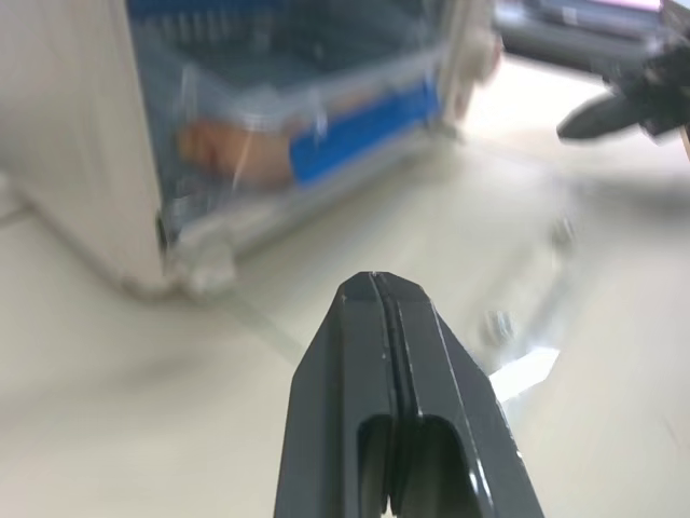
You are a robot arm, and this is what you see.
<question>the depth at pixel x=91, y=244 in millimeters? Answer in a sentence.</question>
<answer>Its depth is about 196mm.</answer>
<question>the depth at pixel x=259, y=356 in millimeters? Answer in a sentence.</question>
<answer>Its depth is about 170mm.</answer>
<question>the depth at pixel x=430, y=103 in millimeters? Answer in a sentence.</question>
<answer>Its depth is about 302mm.</answer>
